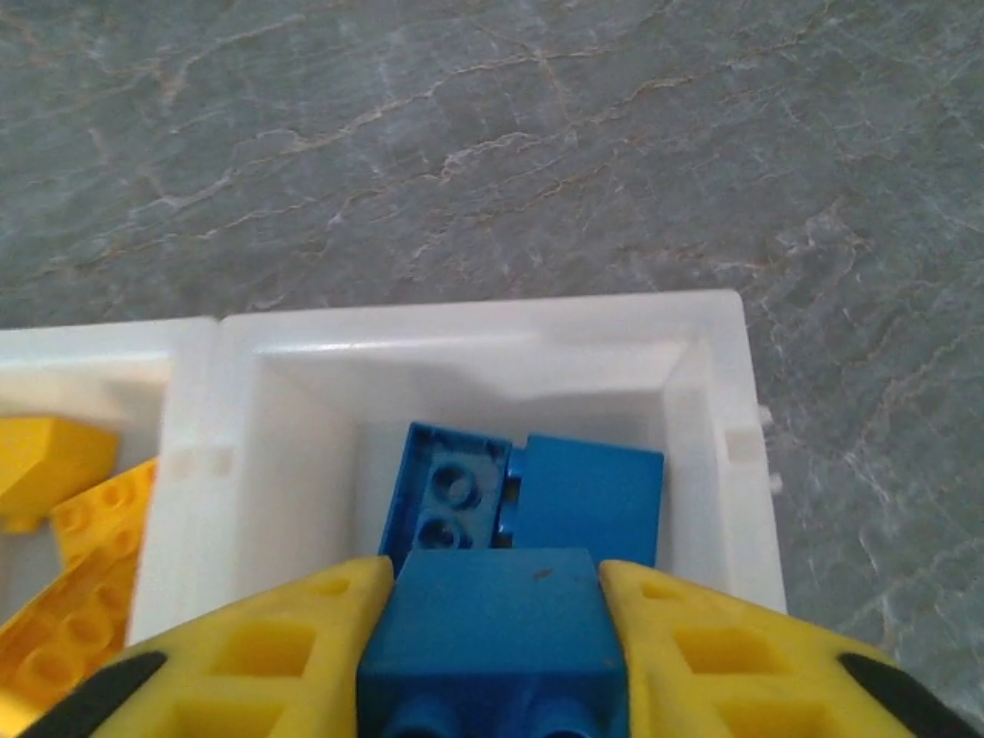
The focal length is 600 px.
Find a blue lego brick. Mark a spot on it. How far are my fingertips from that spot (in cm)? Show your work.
Where the fingertips would meet: pixel (500, 590), depth ≈ 9.3 cm
Blue lego brick: pixel (452, 472), depth ≈ 18.5 cm
Forward = object depth − fingertip depth = 18.5 − 9.3 = 9.2 cm
Right of the fingertips ≈ -1.4 cm
Down from the fingertips ≈ -0.2 cm
Total distance = √(forward² + right² + down²) = √(9.2² + (-1.4)² + (-0.2)²) = 9.3 cm
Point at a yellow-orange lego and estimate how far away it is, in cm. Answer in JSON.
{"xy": [103, 515], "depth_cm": 19.6}
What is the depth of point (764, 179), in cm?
22.9
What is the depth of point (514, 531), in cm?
16.6
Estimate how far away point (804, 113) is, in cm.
23.6
